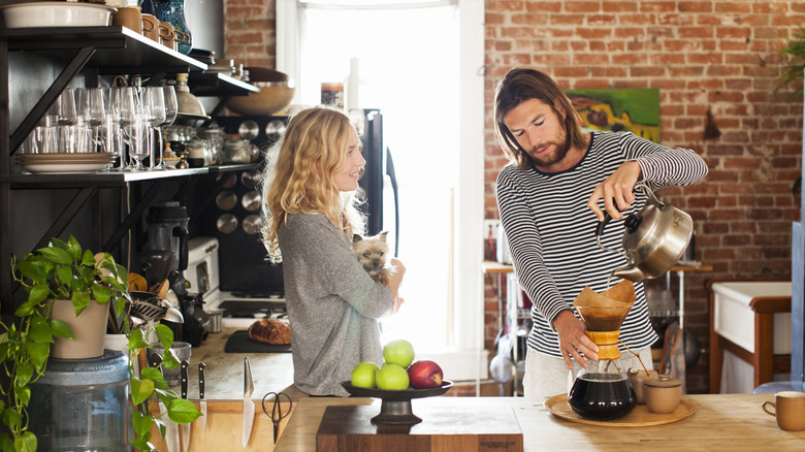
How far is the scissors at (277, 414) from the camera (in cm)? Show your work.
Edge pixels: (263, 396), (277, 438)
Actual size parallel to the image plane ≈ 11.7 cm
Size in the image = √((277 - 263)² + (438 - 396)²) = 44 px
Focal length ≈ 790 px
Depth = focal length · actual size / size in the image = 790 · 11.7 / 44 = 210.1 cm
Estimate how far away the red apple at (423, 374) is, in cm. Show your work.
Edge pixels: (407, 374), (443, 374)
Actual size parallel to the image plane ≈ 6.8 cm
Size in the image = 443 - 407 = 36 px
Depth = focal length · actual size / size in the image = 790 · 6.8 / 36 = 149.2 cm
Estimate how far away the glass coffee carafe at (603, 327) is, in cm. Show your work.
Edge pixels: (600, 292), (603, 420)
Actual size parallel to the image plane ≈ 26.3 cm
Size in the image = √((603 - 600)² + (420 - 292)²) = 128 px
Depth = focal length · actual size / size in the image = 790 · 26.3 / 128 = 162.3 cm
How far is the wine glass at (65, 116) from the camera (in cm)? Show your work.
Edge pixels: (64, 89), (64, 153)
Actual size parallel to the image plane ≈ 14.7 cm
Size in the image = 153 - 89 = 64 px
Depth = focal length · actual size / size in the image = 790 · 14.7 / 64 = 181.5 cm
